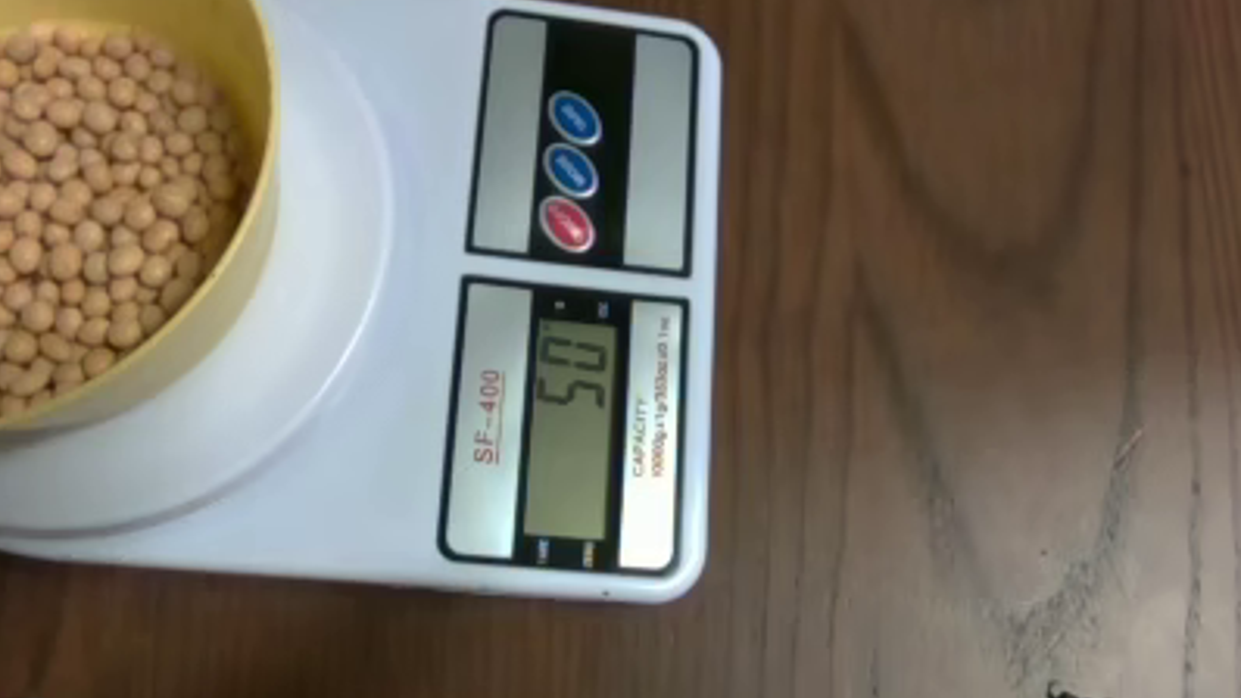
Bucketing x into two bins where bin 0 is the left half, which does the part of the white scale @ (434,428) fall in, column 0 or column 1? Column 0
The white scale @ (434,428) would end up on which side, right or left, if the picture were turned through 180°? Right
